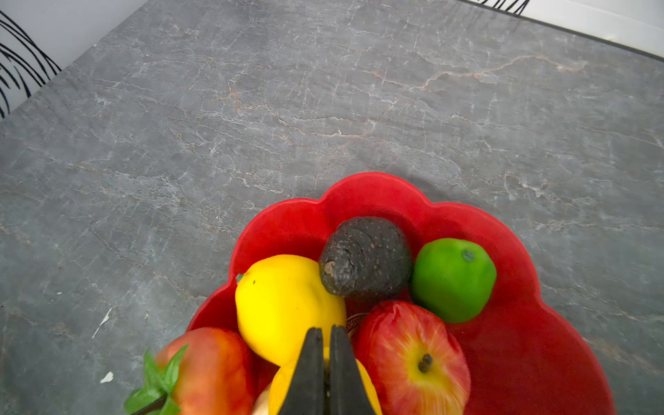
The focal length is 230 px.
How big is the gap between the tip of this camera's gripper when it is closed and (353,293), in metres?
0.048

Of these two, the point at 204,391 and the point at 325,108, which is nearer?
the point at 204,391

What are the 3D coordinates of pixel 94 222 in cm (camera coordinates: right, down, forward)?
(-25.0, 1.7, 25.3)

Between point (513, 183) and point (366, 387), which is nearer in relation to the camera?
point (366, 387)

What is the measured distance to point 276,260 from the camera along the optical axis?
15.7cm

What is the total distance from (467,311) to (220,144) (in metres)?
0.282

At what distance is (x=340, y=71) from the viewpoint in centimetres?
30.1

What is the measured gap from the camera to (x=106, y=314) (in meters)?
0.217

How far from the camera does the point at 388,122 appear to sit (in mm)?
268

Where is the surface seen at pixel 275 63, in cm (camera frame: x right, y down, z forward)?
(-6.6, -18.2, 31.7)

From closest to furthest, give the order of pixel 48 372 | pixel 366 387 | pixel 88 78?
pixel 366 387 < pixel 48 372 < pixel 88 78

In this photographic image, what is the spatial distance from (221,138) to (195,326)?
0.197 m

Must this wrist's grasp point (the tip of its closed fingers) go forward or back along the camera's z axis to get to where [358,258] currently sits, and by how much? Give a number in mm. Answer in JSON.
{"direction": "forward", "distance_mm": 44}

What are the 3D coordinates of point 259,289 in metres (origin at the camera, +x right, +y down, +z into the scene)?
(-0.040, 0.048, 0.143)

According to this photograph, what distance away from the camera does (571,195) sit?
0.730ft

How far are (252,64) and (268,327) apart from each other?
12.39 inches

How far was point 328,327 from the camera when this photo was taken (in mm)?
149

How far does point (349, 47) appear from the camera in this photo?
0.316m

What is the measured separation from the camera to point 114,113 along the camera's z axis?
0.307 meters

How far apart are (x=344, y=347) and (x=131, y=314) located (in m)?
0.235

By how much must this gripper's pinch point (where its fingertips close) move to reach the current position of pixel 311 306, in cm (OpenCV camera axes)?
(-0.7, 0.9, 5.1)

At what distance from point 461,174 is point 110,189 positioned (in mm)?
387

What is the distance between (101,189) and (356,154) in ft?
0.963

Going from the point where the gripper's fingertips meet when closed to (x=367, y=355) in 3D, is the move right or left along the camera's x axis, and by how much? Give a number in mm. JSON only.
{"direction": "right", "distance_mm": 27}

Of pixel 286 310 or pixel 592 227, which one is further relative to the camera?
pixel 592 227

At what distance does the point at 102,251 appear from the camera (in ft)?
0.786

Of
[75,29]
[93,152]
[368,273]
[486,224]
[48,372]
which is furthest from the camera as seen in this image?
[75,29]
